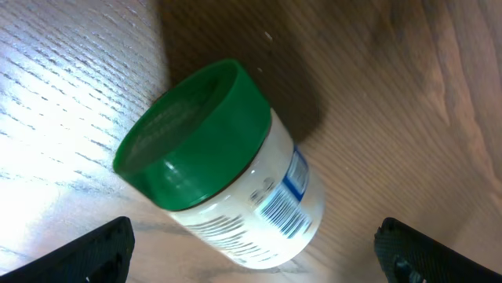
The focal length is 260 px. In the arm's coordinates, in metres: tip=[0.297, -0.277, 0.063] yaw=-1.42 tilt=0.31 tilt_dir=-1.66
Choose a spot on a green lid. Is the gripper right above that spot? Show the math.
Green lid: pixel (190, 145)
Spot straight below the gripper: (246, 223)
Error right in the picture ≈ -0.016 m
Error up in the picture ≈ 0.034 m
Picture right, in the arm's axes = (cos(yaw), sin(yaw)) = (cos(-1.42), sin(-1.42)) = (0.150, -0.989)
Picture up, in the arm's axes = (-sin(yaw), cos(yaw)) = (0.989, 0.150)
Move = error right · picture right + error up · picture up = -0.016 · (0.150, -0.989) + 0.034 · (0.989, 0.150) = (0.031, 0.021) m
New position = tip + move = (0.297, -0.277) + (0.031, 0.021) = (0.328, -0.256) m
Length of the move = √(0.031² + 0.021²) = 0.037 m
Lined up (within 0.02 m)? 0.037 ≥ 0.02, so no
